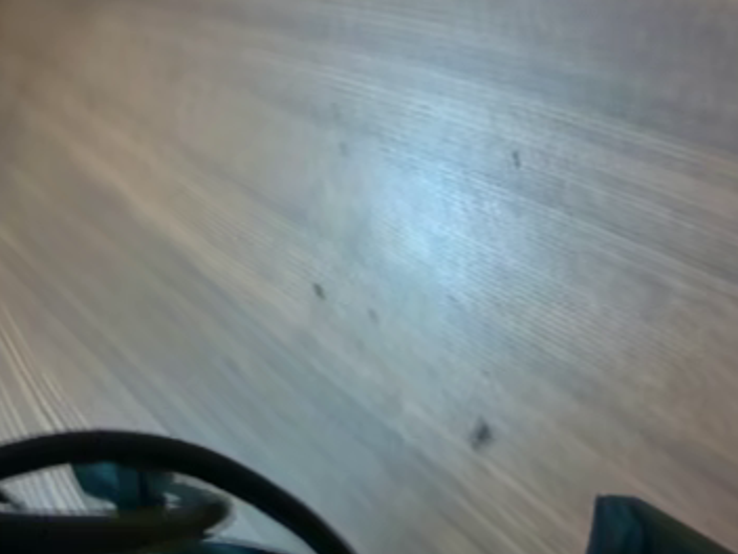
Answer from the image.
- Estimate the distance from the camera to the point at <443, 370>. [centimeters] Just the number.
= 28.6
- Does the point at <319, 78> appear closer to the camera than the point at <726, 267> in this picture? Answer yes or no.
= No.
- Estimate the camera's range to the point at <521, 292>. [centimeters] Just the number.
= 27.9
